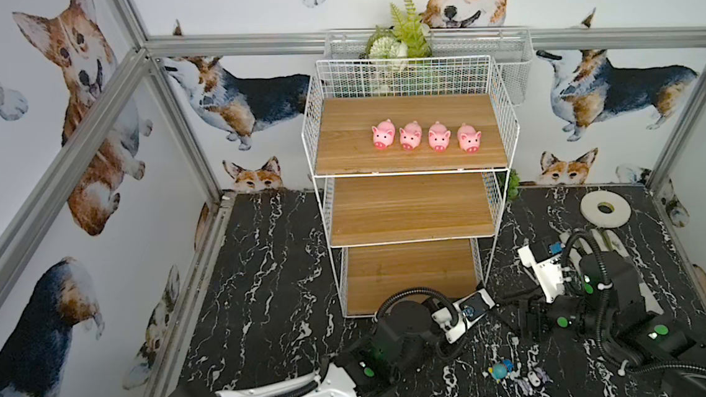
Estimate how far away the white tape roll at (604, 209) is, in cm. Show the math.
Real span ≈ 12.8 cm
Endpoints: (579, 209), (629, 209)
Span in pixels = 629 − 579 = 50 px
Focal length ≈ 460 px
Depth = focal length × real span ÷ span in pixels = 460 × 12.8 ÷ 50 = 117.8 cm
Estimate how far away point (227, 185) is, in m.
1.25
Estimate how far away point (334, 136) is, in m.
0.74
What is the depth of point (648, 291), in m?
1.03
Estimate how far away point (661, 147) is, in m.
1.19
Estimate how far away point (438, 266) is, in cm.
107.2
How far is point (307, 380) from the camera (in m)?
0.55
